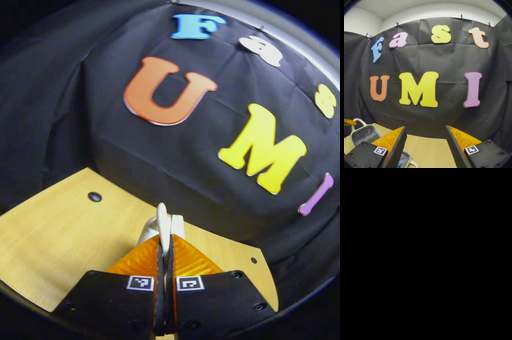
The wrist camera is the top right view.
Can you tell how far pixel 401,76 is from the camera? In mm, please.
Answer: 820
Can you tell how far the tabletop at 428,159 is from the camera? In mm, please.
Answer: 441
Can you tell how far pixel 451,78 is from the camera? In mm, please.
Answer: 711
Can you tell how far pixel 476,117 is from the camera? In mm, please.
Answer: 663
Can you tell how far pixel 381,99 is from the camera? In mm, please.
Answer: 886
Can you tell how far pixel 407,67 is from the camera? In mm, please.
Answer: 815
